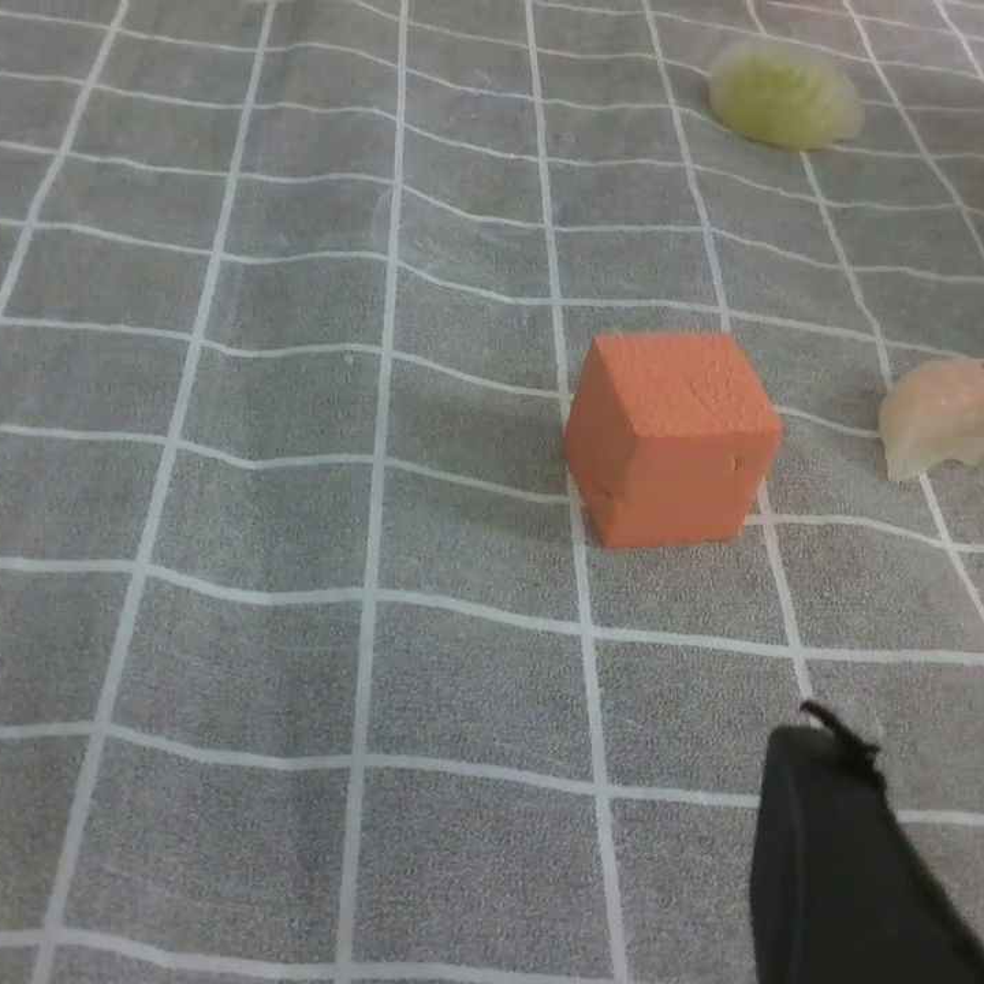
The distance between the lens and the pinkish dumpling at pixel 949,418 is 33.1 centimetres.
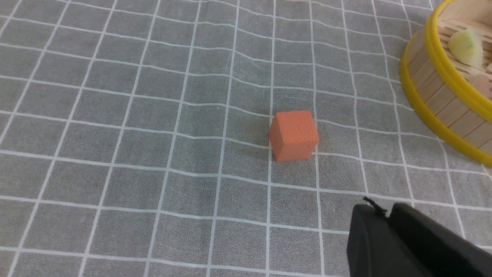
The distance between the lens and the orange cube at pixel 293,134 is 31.8 centimetres.
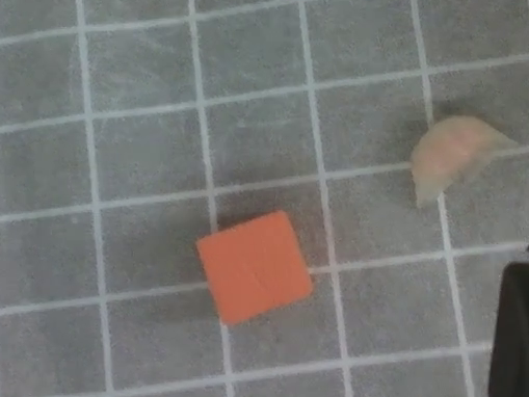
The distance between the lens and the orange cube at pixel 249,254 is 35.9 centimetres.
